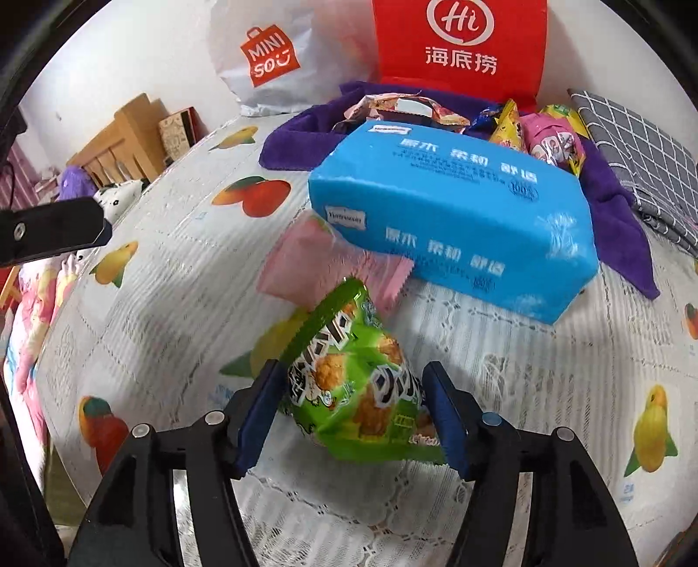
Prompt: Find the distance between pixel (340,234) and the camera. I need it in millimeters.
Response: 139 mm.

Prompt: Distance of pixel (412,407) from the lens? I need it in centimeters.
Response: 9.1 cm.

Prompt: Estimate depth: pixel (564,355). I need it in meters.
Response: 0.117 m.

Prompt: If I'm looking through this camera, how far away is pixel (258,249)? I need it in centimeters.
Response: 18.0 cm.

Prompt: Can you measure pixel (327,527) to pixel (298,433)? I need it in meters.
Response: 0.048 m.

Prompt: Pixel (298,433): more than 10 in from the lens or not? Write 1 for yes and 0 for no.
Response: 0

